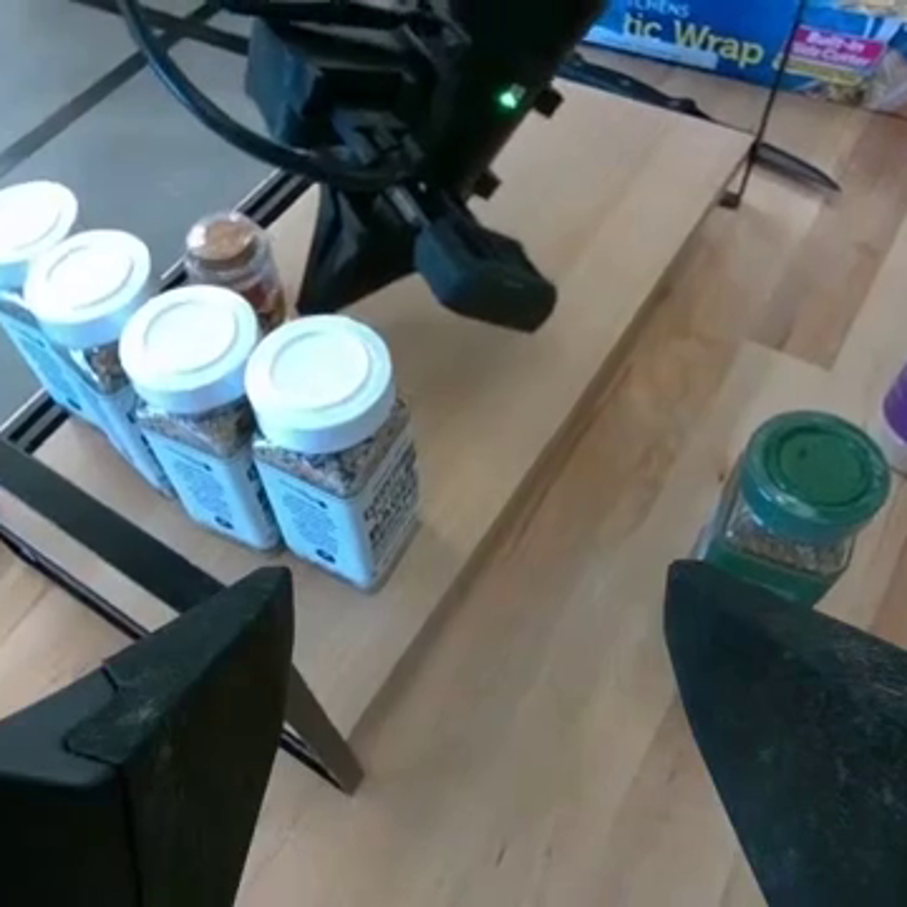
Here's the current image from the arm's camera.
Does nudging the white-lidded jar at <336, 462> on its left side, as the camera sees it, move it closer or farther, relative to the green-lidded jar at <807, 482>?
closer
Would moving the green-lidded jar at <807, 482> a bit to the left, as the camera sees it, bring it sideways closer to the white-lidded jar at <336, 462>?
yes
